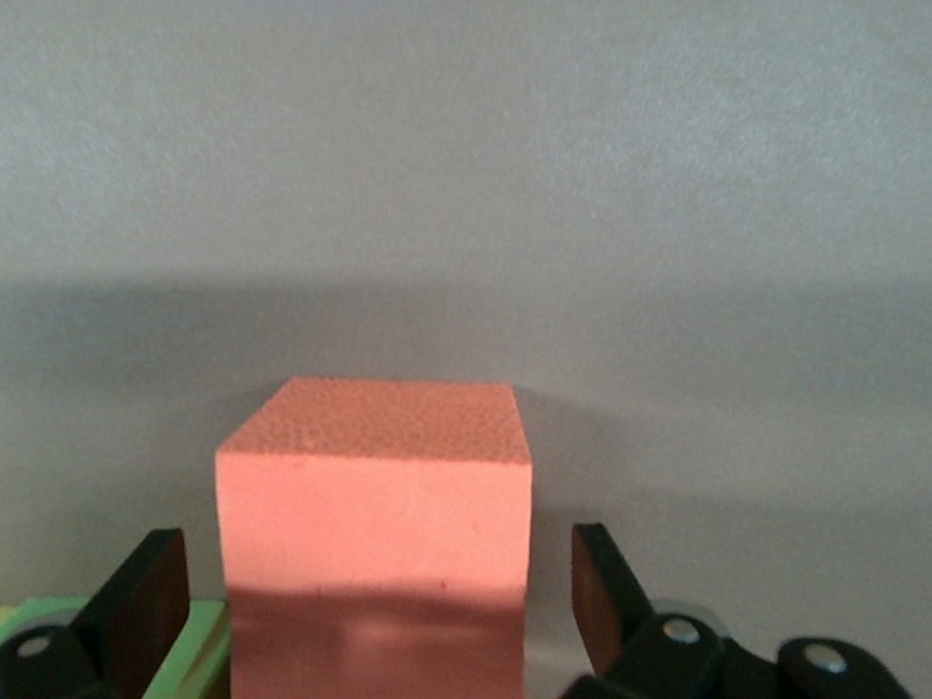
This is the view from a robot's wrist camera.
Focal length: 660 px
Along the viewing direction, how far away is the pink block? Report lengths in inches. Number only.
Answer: 4.5
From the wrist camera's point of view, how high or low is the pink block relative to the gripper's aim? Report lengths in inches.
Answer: up 1.2
